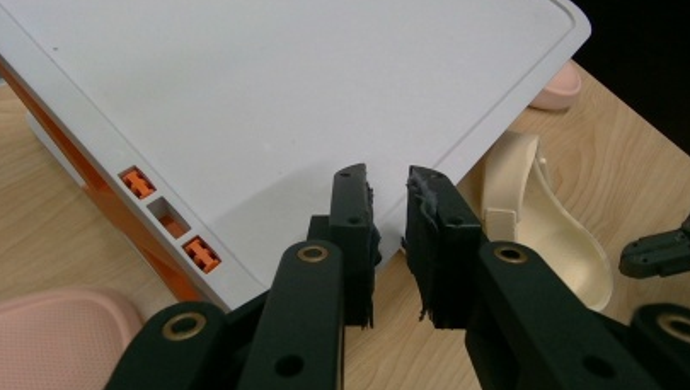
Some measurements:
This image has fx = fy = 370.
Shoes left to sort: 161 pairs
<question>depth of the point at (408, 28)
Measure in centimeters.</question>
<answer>~16.3 cm.</answer>
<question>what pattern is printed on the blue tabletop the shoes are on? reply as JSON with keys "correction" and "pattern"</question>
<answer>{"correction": "the tabletop isn't blue, it's light brown", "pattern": "wood grain"}</answer>
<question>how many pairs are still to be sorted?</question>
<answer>161 pairs</answer>
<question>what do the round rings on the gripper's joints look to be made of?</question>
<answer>brass-coloured metal</answer>
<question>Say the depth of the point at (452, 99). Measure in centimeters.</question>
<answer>~14.8 cm.</answer>
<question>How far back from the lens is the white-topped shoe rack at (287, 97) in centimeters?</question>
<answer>~12.9 cm.</answer>
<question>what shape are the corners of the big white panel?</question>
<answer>The visible corner at the upper right is rounded.</answer>
